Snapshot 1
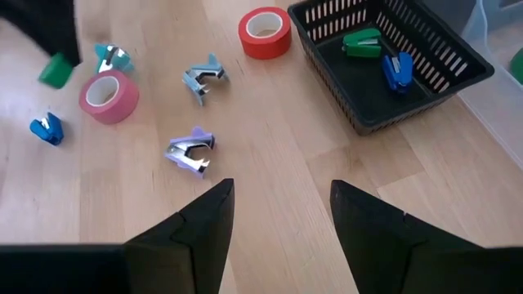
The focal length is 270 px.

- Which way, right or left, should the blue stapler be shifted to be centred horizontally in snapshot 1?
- Right.
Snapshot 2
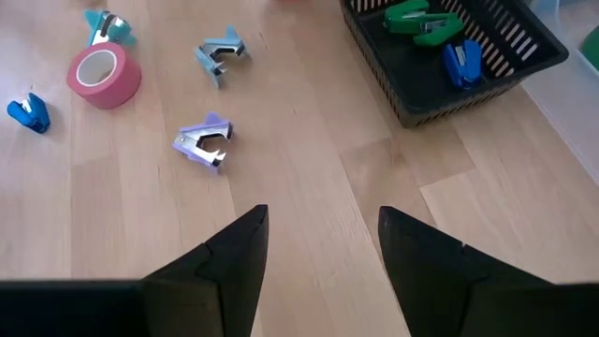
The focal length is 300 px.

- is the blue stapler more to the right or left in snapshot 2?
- Left.
